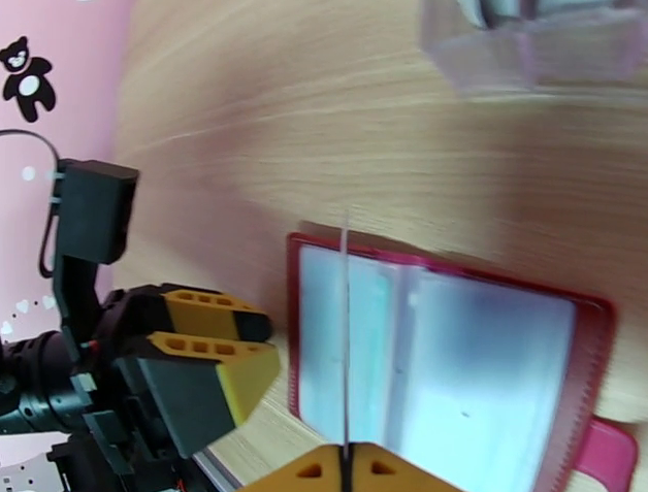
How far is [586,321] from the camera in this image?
0.366 ft

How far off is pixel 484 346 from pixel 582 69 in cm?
9.8

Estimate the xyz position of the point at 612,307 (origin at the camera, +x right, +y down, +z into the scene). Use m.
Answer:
(0.087, 0.019, 0.109)

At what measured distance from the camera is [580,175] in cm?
11.6

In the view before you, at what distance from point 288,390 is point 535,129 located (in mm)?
184

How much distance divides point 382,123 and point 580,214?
0.09m

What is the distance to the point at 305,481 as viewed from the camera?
0.238 ft

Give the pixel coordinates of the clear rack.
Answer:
[556, 63]

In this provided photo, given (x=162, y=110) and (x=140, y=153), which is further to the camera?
(x=140, y=153)

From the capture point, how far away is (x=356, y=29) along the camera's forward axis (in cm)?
18.5

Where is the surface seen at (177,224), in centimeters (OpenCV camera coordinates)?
(-12.6, -1.9, 36.1)

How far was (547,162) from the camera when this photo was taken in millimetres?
124

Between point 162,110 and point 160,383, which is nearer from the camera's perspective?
point 160,383

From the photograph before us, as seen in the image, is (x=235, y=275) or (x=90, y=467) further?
(x=90, y=467)

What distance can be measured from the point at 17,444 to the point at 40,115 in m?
0.57

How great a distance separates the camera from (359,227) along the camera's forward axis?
0.19 m

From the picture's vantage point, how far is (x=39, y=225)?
56.6 centimetres

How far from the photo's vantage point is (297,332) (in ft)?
0.72
